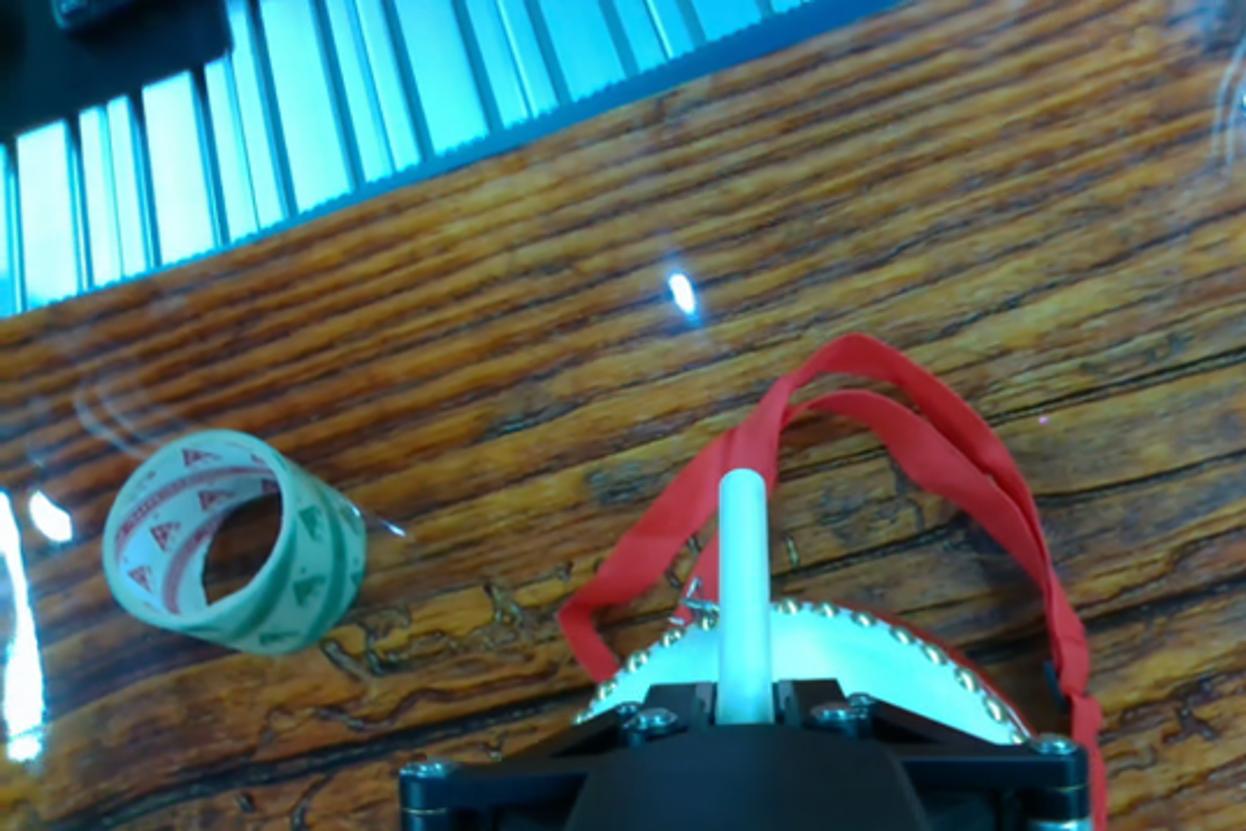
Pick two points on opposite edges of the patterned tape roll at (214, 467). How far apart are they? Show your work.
Physical size ~ 7.9 cm
Edges: (192, 634), (281, 455)
Apparent size = sqrt((281 - 192)**2 + (634 - 455)**2) = 200 px
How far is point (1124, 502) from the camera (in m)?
0.447
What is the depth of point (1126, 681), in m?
0.420
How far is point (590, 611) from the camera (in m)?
0.458
